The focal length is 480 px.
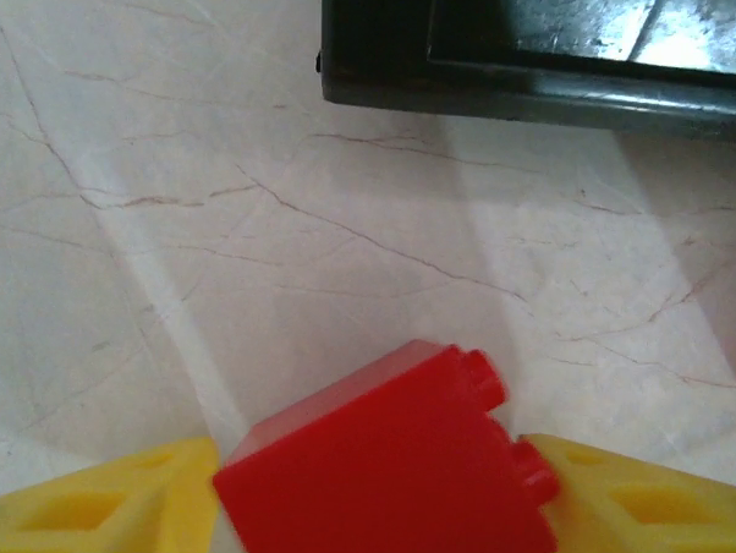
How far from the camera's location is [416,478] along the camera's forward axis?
6.6cm

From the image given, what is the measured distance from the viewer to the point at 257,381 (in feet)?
0.314

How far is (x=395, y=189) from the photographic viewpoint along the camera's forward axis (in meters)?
0.101

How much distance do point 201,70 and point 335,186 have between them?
38 millimetres

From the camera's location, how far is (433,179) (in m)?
0.101

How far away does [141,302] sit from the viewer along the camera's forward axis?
96 millimetres

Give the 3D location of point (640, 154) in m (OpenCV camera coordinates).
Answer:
(0.059, -0.026, 0.104)

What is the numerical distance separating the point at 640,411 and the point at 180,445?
0.297 ft

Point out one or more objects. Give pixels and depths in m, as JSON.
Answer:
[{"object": "black bin", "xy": [503, 87], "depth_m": 0.070}, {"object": "red lego", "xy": [386, 475], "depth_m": 0.066}]

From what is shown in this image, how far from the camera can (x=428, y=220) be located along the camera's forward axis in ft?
0.329

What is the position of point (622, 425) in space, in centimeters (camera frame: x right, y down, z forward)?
(5.2, 3.1, 9.9)

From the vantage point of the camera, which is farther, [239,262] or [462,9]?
[239,262]

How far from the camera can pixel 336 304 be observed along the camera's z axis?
0.321 feet

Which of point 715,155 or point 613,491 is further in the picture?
point 715,155

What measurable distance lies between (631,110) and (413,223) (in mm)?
43

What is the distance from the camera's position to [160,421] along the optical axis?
9.4 cm
